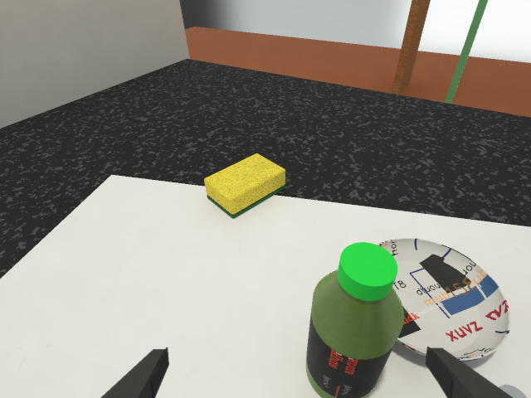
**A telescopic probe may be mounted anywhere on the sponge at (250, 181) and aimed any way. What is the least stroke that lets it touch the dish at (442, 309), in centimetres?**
15.4

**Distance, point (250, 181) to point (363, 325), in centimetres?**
25.6

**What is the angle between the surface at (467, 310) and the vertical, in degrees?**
90

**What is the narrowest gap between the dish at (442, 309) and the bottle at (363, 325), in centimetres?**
1.2

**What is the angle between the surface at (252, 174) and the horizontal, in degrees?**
0

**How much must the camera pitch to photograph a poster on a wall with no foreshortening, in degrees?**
39

